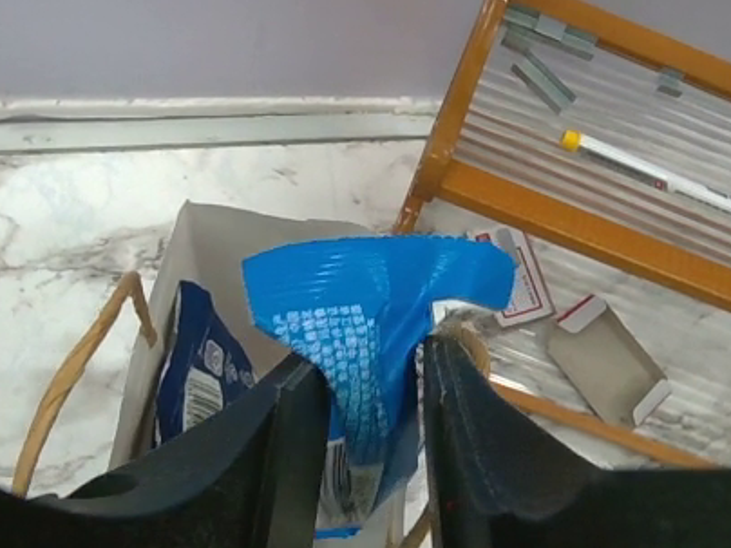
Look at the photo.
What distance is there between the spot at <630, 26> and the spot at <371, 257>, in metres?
0.301 m.
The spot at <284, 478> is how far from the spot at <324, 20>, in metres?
0.403 m.
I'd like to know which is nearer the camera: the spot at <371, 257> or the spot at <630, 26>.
The spot at <371, 257>.
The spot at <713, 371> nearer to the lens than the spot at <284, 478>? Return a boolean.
False
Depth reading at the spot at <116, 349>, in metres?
0.430 m.
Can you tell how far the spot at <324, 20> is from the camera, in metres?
0.452 m.
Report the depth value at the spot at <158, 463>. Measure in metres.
0.083 m.
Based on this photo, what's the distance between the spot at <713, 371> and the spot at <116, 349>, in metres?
0.392 m.
